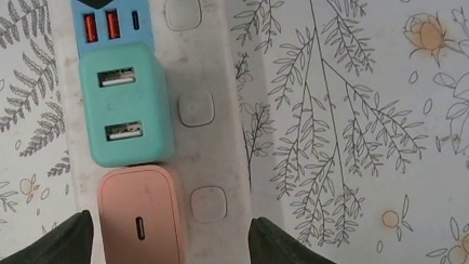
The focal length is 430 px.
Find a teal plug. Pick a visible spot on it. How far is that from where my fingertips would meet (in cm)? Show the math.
Where the fingertips would meet: pixel (170, 225), depth ≈ 14.9 cm
Teal plug: pixel (123, 79), depth ≈ 14.2 cm
Forward = object depth − fingertip depth = 14.2 − 14.9 = -0.7 cm
Right of the fingertips ≈ -1.5 cm
Down from the fingertips ≈ -4.9 cm
Total distance = √(forward² + right² + down²) = √((-0.7)² + (-1.5)² + (-4.9)²) = 5.2 cm
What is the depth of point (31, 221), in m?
0.223
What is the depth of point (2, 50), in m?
0.221
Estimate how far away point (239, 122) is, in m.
0.184
